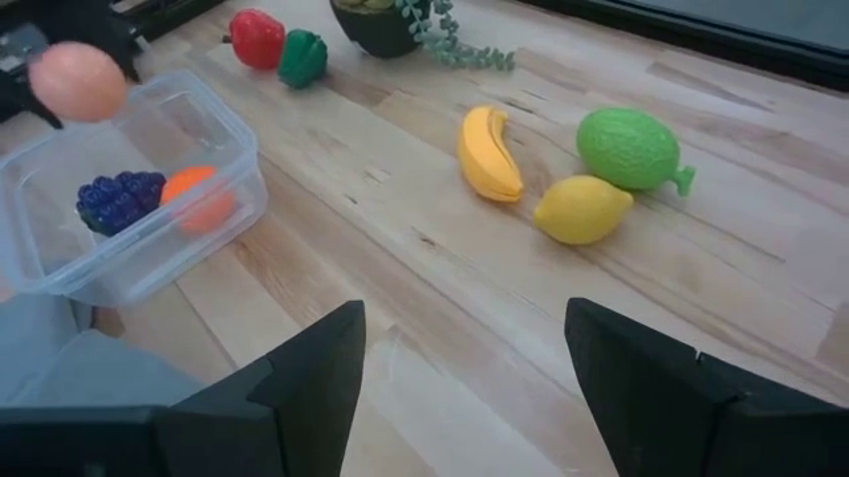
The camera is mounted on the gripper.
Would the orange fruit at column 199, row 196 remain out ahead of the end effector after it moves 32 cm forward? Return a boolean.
false
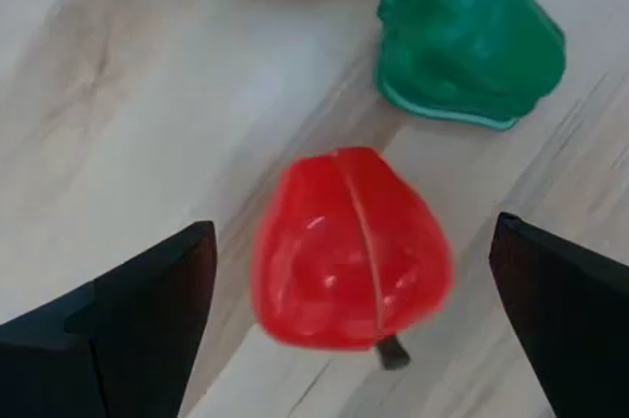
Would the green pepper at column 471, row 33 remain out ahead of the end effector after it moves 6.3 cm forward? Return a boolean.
false
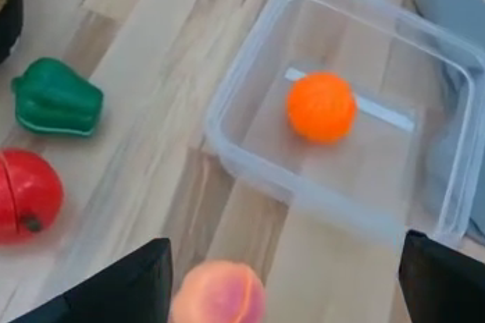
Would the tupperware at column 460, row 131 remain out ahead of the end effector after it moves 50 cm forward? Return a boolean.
false
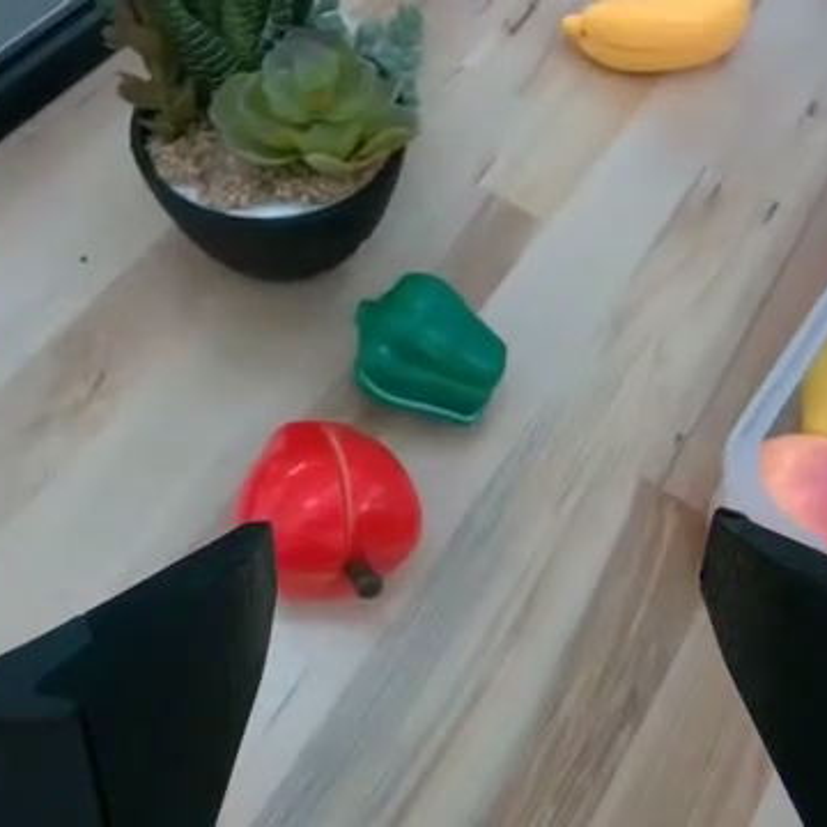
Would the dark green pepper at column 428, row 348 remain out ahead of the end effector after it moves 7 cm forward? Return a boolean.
true
